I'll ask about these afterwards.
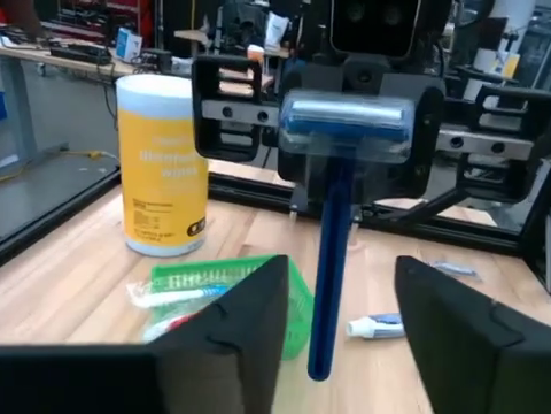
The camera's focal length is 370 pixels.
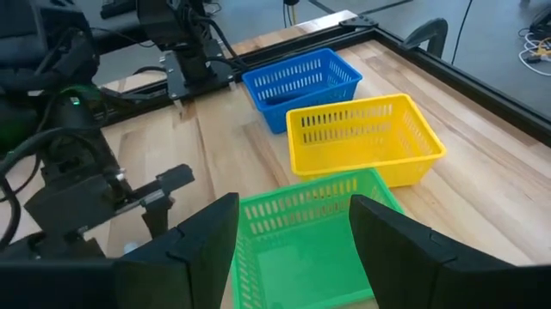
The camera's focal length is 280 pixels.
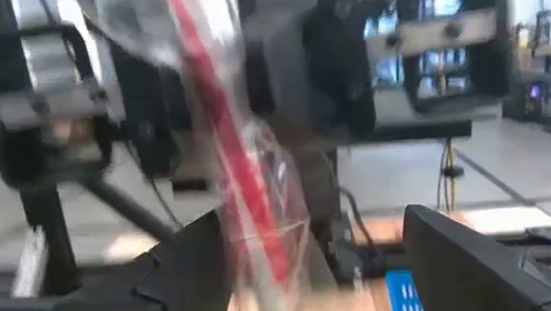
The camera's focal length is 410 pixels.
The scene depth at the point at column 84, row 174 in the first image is 101 in.
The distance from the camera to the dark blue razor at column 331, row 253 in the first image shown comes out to 5 in.
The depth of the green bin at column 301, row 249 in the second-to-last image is 11 in.
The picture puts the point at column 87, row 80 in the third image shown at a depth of 6 in.
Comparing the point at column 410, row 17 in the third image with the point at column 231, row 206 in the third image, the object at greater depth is the point at column 410, row 17 in the third image.
